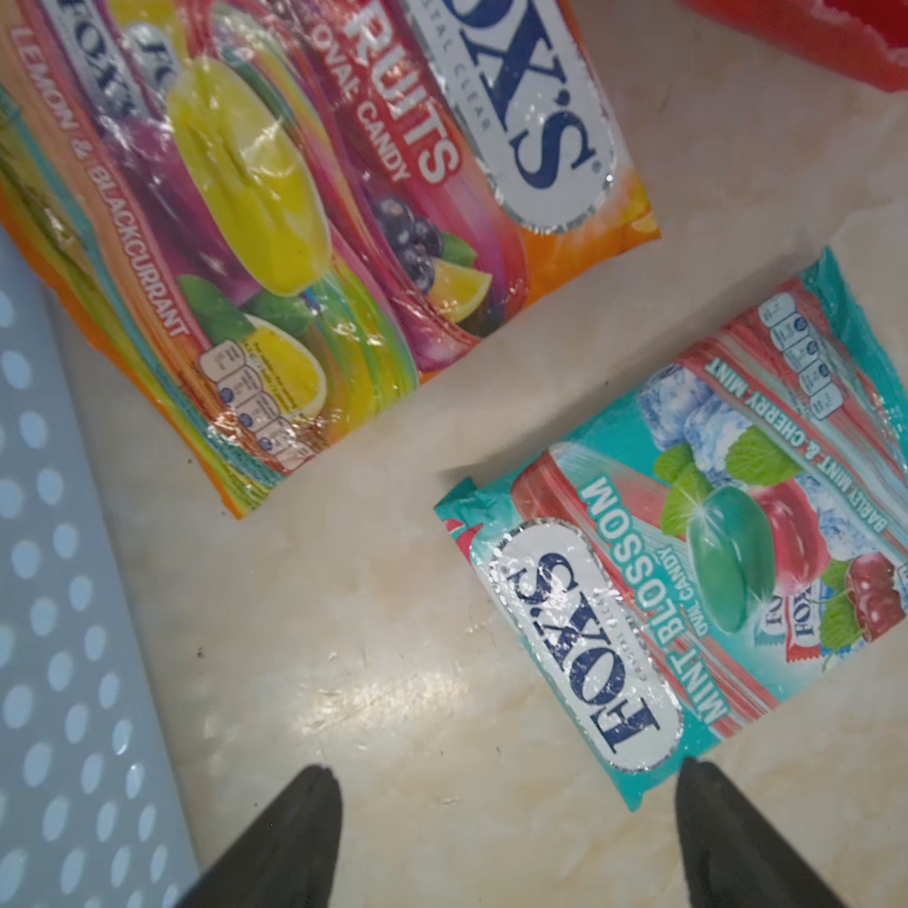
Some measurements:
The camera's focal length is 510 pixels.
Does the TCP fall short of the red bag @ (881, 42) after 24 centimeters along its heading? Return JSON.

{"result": false}

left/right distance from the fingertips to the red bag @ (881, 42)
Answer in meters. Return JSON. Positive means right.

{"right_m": 0.09}

